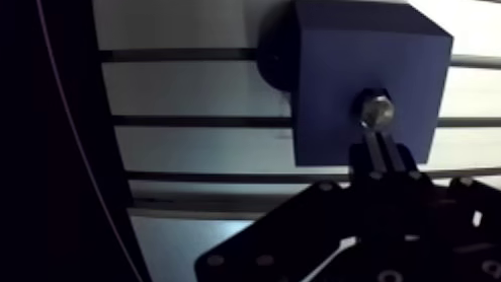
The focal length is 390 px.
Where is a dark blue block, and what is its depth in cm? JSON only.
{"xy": [373, 46], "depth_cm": 17.6}
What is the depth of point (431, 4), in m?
0.240
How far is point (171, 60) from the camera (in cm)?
24.6
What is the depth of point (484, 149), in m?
0.299
